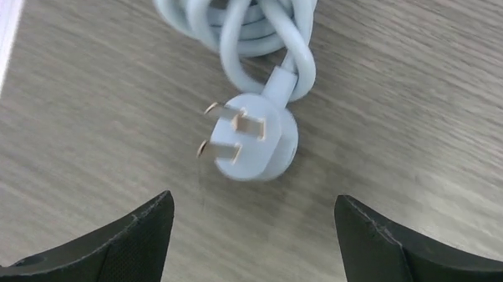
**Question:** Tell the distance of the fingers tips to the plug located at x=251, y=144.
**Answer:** It measures 3.1 cm.

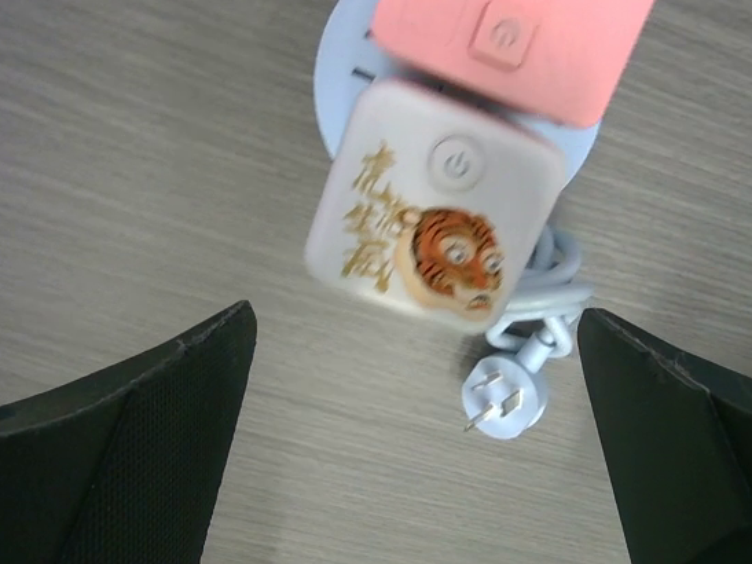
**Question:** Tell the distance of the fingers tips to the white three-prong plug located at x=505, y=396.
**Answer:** It measures 10.3 cm.

